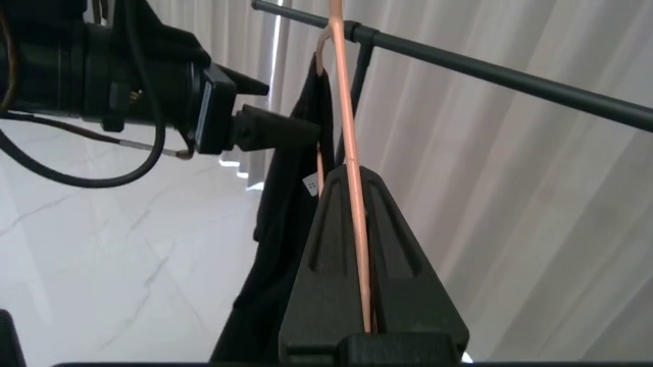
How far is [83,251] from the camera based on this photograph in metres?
1.421

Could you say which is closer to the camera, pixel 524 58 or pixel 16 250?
pixel 524 58

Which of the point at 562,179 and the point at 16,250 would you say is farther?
the point at 16,250

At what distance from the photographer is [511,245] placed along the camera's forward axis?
1.117m

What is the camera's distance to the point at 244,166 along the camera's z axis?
2199mm

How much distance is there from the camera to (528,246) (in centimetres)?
107.8

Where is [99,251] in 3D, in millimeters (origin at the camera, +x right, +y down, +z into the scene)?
(-982, 291, 1441)

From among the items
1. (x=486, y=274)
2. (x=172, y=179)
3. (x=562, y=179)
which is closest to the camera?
(x=562, y=179)

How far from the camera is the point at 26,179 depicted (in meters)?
1.720

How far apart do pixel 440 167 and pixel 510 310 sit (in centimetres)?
55.9

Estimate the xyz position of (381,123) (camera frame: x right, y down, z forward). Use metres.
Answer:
(0.241, -0.256, 1.392)

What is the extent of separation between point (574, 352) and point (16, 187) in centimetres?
248.0

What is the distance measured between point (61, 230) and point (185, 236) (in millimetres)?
528

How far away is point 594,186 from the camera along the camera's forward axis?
3.010 ft

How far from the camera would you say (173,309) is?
50.76 inches

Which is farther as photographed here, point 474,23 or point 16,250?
point 16,250

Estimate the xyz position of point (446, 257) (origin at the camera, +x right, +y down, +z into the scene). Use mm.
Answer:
(483, 286, 1302)

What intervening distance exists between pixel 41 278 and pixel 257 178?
3.768ft

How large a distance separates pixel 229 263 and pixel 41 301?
68.6 cm

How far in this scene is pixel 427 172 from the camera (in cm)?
129.4

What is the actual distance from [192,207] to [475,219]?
1435 mm

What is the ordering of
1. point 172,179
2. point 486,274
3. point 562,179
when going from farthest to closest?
point 172,179 > point 486,274 > point 562,179

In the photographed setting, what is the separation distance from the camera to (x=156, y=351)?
1136 millimetres
